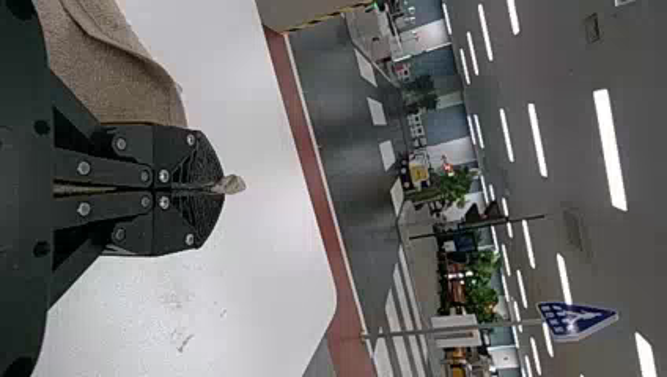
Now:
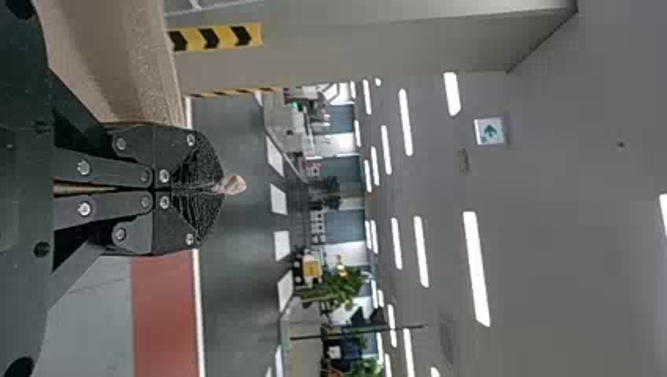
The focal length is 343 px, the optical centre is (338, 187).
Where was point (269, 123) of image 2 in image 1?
[355, 35]
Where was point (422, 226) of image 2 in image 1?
[536, 114]
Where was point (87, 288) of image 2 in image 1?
hidden
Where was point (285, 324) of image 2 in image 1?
[402, 226]
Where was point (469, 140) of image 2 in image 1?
[603, 3]
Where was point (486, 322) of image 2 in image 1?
[624, 207]
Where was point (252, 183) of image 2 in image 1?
[351, 100]
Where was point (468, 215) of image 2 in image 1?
[599, 95]
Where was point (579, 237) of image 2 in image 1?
out of view
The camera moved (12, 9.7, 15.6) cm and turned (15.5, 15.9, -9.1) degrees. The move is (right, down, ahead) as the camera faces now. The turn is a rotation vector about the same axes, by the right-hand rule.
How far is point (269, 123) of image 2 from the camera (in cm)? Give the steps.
Same point in image 1: (355, 35)
Lens distortion: small
With the camera's turn undone = (355, 35) rotated by (-15.5, -15.9, 9.1) degrees = (276, 132)
Shift in y = 132 - 123 = 9 px, too small to triangulate
Depth: about 682.5 cm
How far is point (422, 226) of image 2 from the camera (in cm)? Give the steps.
Same point in image 1: (536, 114)
Lens distortion: small
With the camera's turn undone = (536, 114) rotated by (-15.5, -15.9, 9.1) degrees = (424, 232)
Shift in y = 232 - 226 = 6 px, too small to triangulate
Depth: about 613.0 cm
